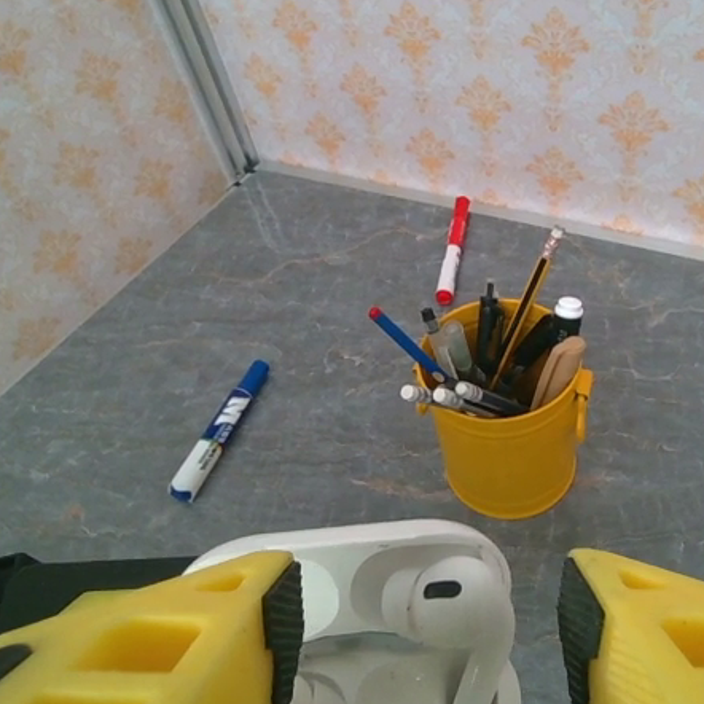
(1) To line up with the blue marker seen at x=207, y=451, should the gripper sidestep left or right?
Solution: Left.
(2) which direction in depth does the white earbud seen at x=448, y=604 travel to get to the blue marker seen at x=207, y=451: farther from the camera or closer to it?
Solution: Farther.
(3) Can you tell me if the blue marker seen at x=207, y=451 is right or left of the white earbud seen at x=448, y=604 in this shot?
Solution: Left.
